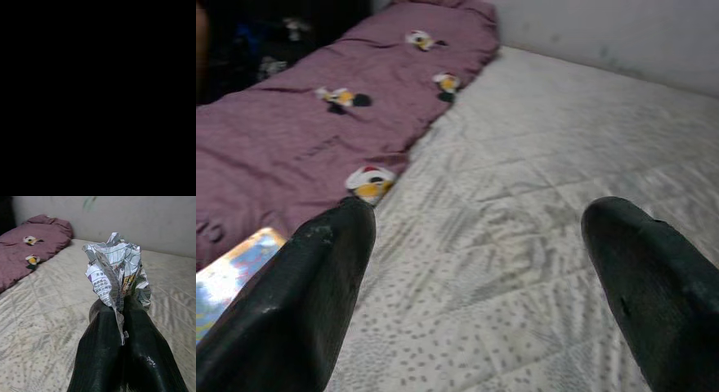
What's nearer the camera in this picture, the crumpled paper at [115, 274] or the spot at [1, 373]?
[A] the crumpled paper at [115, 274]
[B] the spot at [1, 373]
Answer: A
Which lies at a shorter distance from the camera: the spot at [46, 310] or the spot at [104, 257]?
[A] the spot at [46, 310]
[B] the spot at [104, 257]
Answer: B
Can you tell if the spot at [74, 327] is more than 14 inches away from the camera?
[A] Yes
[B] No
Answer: A
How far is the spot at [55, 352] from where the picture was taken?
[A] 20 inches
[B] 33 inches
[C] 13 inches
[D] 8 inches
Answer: A
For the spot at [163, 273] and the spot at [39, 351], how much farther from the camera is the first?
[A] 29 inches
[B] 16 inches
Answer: B
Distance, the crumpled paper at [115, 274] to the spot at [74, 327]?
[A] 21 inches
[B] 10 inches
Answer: A
